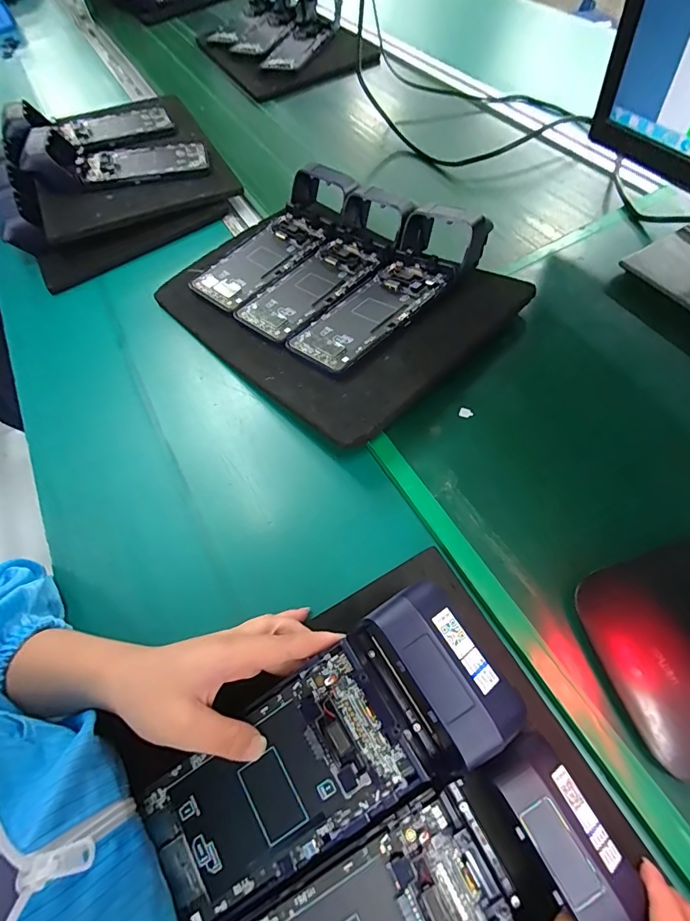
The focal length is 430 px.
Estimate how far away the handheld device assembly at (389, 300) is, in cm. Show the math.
Edge pixels: (482, 216), (332, 373)
Actual span ~ 20.8 cm
Span in pixels = sqrt((482 - 332)**2 + (373 - 216)**2) = 217 px
Depth = focal length * actual span / span in pixels = 430 * 20.8 / 217 = 41.2 cm
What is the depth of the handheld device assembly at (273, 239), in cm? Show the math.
Edge pixels: (343, 174), (215, 306)
Actual span ~ 20.8 cm
Span in pixels = sqrt((343 - 215)**2 + (306 - 174)**2) = 184 px
Depth = focal length * actual span / span in pixels = 430 * 20.8 / 184 = 48.6 cm
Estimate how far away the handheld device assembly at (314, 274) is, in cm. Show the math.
Edge pixels: (397, 199), (263, 336)
Actual span ~ 20.0 cm
Span in pixels = sqrt((397 - 263)**2 + (336 - 199)**2) = 192 px
Depth = focal length * actual span / span in pixels = 430 * 20.0 / 192 = 44.8 cm
